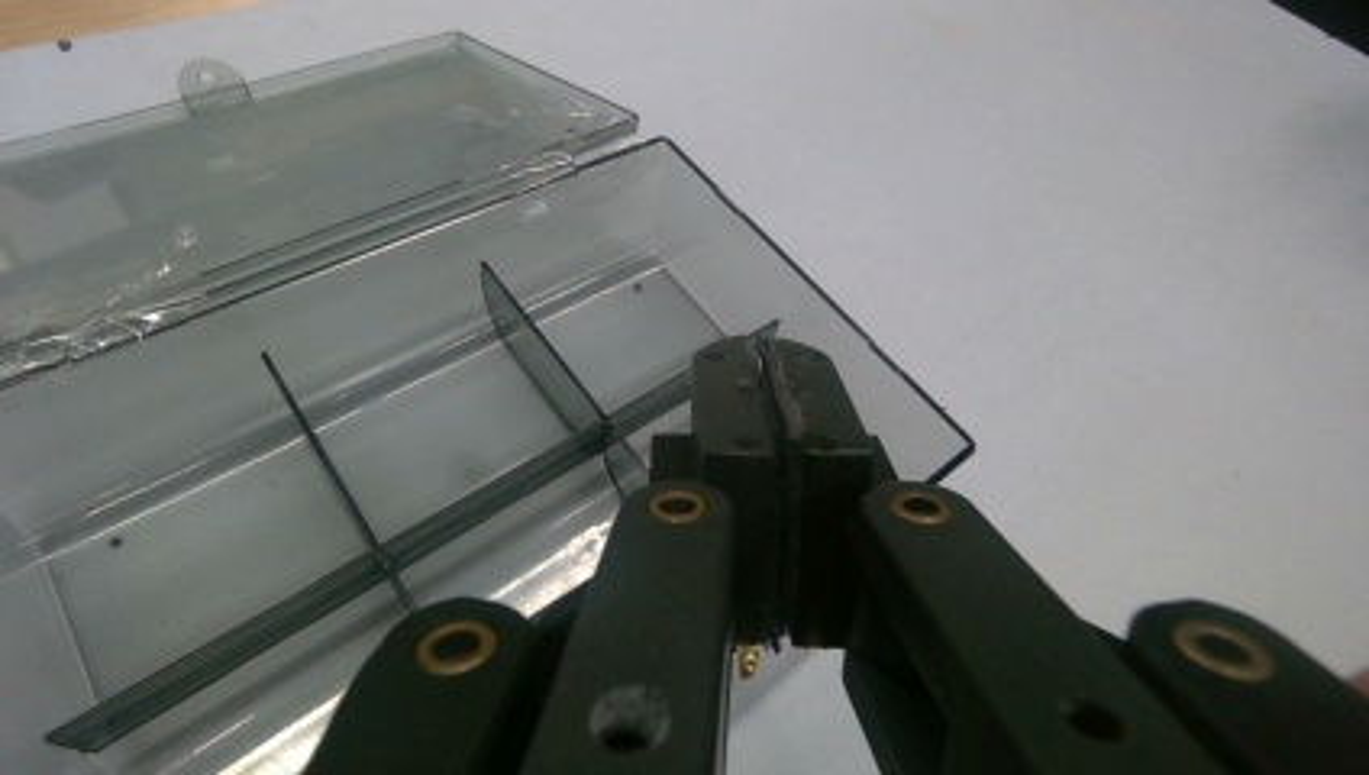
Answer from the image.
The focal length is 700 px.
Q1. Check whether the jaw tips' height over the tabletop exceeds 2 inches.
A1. yep

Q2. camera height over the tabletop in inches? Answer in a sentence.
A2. It's 7.0 inches up.

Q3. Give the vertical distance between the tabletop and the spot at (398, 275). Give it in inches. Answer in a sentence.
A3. Its height is 1.2 inches.

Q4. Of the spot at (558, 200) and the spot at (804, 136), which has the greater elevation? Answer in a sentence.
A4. The spot at (558, 200) is higher.

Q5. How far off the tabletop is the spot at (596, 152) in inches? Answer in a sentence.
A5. Its height is 1.7 inches.

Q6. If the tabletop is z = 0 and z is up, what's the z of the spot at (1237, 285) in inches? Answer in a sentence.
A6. It's 0.0 inches up.

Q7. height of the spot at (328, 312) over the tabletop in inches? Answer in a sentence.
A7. Its height is 1.1 inches.

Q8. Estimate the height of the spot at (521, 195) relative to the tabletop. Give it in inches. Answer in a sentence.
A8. It's 1.6 inches up.

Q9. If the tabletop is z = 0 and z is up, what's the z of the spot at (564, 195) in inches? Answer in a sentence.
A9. It's 1.5 inches up.

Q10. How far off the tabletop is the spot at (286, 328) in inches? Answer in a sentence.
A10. Its height is 1.1 inches.

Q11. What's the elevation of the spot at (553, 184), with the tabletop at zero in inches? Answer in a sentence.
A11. It's 1.7 inches up.

